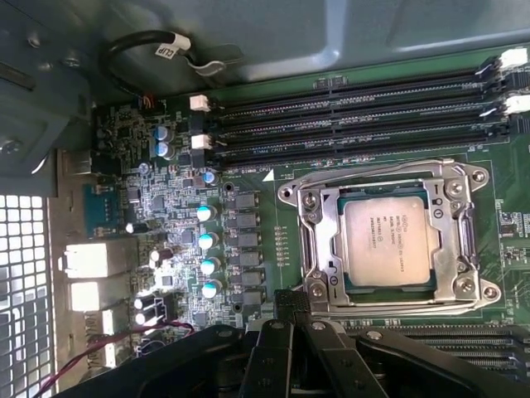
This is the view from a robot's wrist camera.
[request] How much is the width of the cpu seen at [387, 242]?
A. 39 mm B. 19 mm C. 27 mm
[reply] A
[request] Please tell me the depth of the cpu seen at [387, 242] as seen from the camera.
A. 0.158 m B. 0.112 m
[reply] A
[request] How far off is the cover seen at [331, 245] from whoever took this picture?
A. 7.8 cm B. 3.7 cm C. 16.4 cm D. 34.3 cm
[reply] C
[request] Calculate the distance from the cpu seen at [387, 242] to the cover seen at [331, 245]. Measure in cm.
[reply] 2.7 cm
